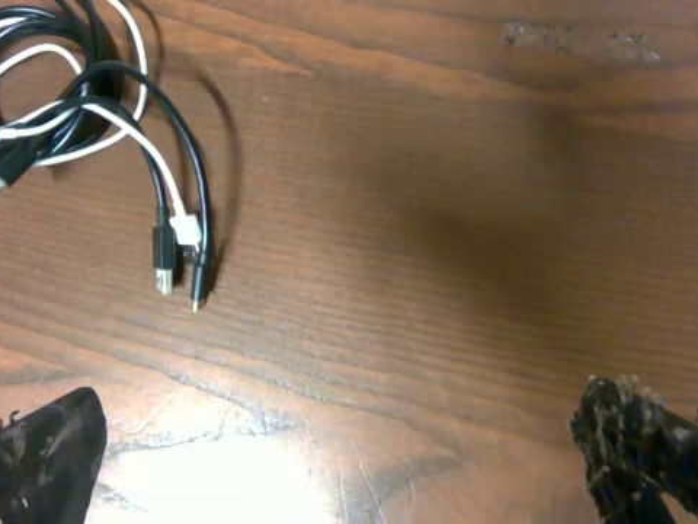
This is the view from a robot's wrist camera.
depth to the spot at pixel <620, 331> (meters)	0.232
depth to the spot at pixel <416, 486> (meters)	0.224
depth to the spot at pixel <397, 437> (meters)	0.227
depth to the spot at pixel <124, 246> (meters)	0.240
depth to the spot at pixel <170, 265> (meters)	0.228
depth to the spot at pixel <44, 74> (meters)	0.253
